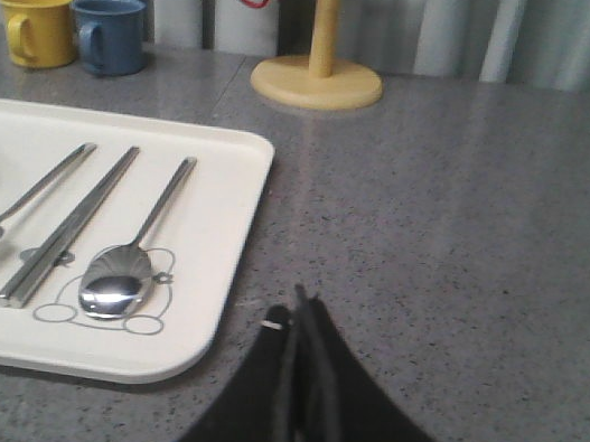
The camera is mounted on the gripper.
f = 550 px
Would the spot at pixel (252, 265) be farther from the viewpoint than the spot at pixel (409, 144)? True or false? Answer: False.
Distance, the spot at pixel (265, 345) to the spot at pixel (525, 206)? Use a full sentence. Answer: Between the spot at pixel (265, 345) and the spot at pixel (525, 206), the distance is 39 centimetres.
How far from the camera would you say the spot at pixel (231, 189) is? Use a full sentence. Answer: The scene depth at the spot at pixel (231, 189) is 41 centimetres.
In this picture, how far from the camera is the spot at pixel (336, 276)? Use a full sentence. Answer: The spot at pixel (336, 276) lies at roughly 34 centimetres from the camera.
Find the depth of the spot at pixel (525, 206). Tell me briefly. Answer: The spot at pixel (525, 206) sits 43 centimetres from the camera.
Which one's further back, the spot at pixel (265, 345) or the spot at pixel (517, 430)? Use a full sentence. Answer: Between the spot at pixel (517, 430) and the spot at pixel (265, 345), the one that lies farther from the camera is the spot at pixel (517, 430).
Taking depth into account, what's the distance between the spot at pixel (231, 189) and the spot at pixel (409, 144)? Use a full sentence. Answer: distance from the spot at pixel (231, 189) to the spot at pixel (409, 144) is roughly 19 centimetres
